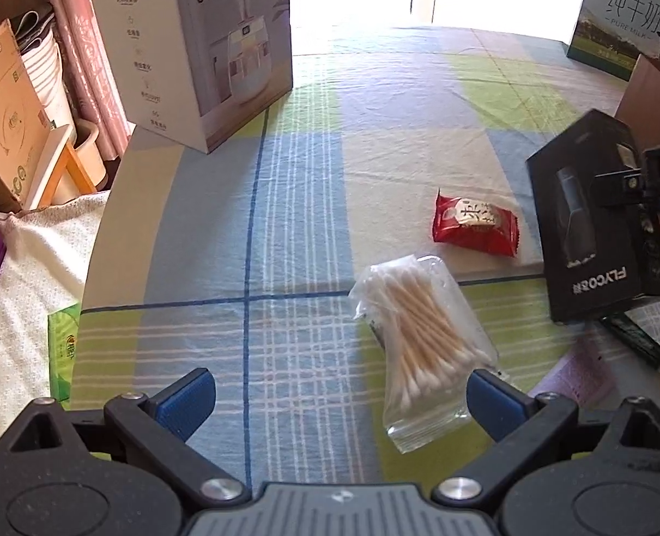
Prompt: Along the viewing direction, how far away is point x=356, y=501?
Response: 5.7 centimeters, roughly.

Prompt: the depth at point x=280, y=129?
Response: Around 37.2 centimeters.

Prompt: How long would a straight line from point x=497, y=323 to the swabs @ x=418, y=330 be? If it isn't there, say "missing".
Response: About 9.1 centimeters apart.

